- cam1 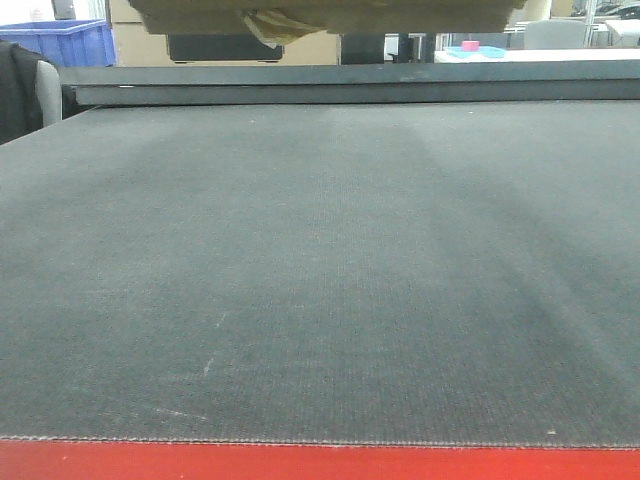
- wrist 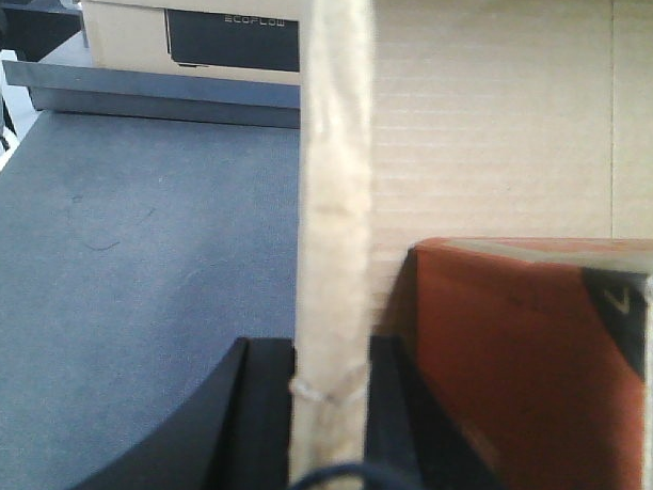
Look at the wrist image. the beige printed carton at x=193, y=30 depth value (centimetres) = 74.6
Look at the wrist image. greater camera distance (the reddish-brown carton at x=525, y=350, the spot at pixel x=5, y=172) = spot at pixel x=5, y=172
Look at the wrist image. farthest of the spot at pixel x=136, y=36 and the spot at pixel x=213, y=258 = spot at pixel x=136, y=36
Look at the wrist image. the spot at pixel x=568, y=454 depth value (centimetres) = 12.7
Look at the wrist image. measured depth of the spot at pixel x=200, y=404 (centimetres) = 8.6
